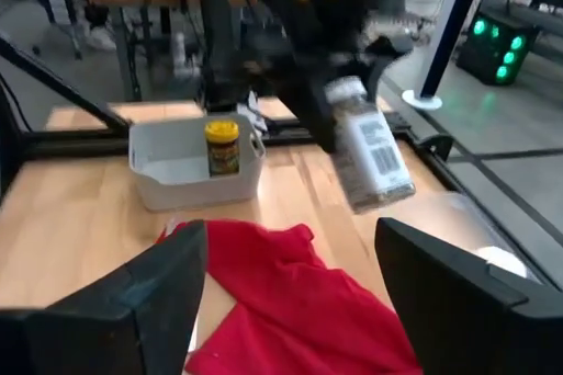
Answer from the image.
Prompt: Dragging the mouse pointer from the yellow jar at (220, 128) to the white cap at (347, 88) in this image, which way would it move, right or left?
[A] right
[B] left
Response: [A] right

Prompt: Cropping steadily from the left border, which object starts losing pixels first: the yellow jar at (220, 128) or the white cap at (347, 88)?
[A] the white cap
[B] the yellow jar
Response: [B] the yellow jar

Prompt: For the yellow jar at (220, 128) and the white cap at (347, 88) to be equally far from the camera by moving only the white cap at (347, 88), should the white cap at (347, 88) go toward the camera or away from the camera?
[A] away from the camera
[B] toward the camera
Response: [A] away from the camera

